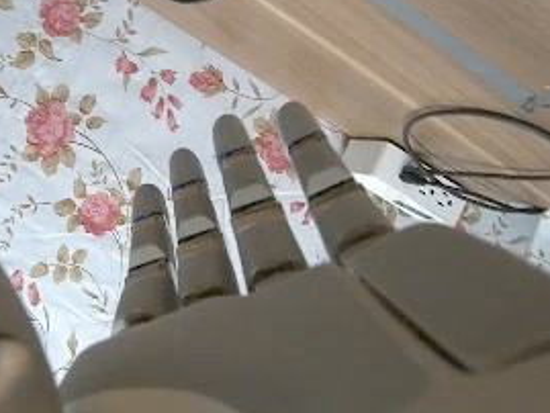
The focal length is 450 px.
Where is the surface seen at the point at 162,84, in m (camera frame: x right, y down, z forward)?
(-0.134, -0.133, 0.521)

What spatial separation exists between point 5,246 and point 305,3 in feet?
1.260

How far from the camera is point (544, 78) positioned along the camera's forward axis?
357 mm

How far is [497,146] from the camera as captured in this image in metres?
0.485

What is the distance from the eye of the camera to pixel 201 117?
1.798 ft

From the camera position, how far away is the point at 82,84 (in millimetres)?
478

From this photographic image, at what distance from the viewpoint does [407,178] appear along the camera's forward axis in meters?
0.601

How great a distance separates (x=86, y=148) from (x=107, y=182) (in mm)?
44

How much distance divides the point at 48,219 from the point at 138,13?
0.244 meters

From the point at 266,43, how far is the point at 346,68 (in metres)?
0.082

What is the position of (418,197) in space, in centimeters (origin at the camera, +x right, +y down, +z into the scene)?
(16.0, -1.2, 61.9)

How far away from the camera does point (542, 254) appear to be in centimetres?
79.6

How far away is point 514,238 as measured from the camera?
0.768 metres

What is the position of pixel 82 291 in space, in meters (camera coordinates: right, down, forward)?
(-0.226, 0.093, 0.503)

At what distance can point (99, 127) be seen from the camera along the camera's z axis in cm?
49.2

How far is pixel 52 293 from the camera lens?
0.487 metres

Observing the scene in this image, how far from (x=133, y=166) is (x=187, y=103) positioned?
9.6cm
